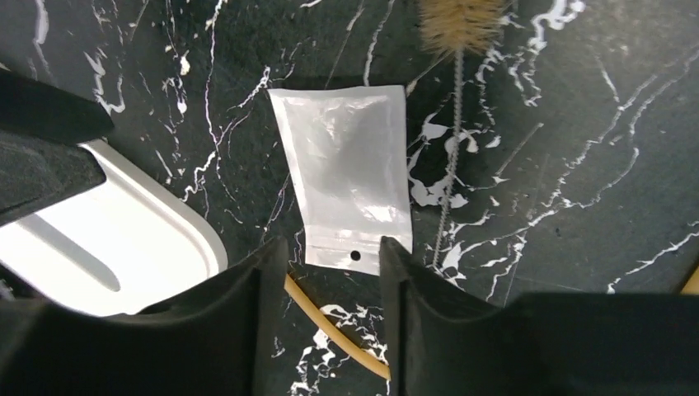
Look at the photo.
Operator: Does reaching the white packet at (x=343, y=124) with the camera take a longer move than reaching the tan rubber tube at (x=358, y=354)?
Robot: No
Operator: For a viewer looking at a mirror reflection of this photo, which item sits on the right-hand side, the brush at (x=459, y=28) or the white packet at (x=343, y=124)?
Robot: The white packet
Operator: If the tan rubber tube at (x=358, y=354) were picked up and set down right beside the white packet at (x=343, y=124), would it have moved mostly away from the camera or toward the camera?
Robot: Toward the camera
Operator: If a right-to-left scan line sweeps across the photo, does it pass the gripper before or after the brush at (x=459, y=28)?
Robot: After
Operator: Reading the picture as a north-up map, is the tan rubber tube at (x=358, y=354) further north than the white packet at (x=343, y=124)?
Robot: No
